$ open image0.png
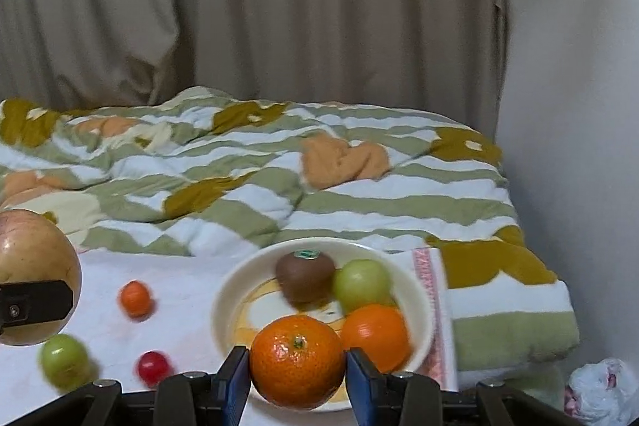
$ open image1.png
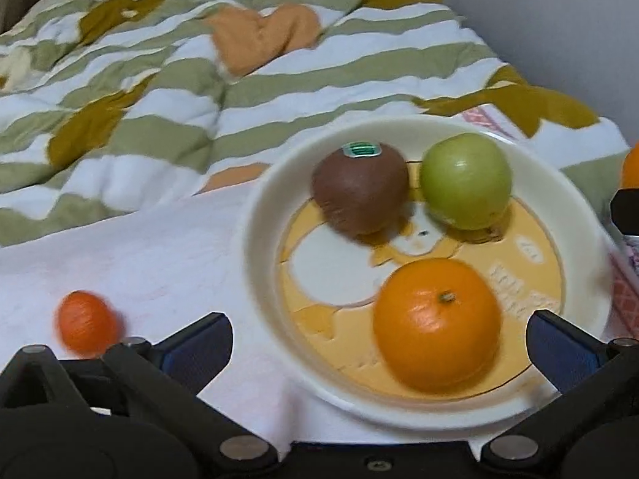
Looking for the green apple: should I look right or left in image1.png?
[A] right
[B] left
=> [A] right
